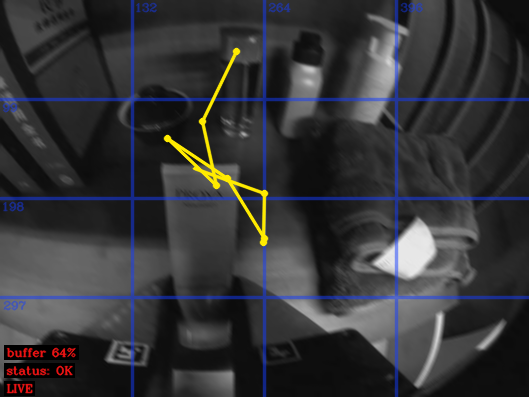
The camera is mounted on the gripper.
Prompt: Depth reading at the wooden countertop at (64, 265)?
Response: The camera is 147 millimetres from the wooden countertop at (64, 265).

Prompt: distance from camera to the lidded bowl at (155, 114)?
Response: The camera is 194 millimetres from the lidded bowl at (155, 114).

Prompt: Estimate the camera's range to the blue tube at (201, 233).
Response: Estimated at 100 millimetres.

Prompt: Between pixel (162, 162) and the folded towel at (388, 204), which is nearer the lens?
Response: The folded towel at (388, 204) sits closer.

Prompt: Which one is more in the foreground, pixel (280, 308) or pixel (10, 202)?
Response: Pixel (280, 308).

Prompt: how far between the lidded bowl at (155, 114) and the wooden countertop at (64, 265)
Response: 174 millimetres

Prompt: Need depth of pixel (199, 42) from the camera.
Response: Depth: 211 millimetres.

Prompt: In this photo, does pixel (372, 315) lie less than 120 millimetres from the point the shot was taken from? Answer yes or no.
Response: no

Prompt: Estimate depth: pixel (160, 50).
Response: About 208 millimetres.

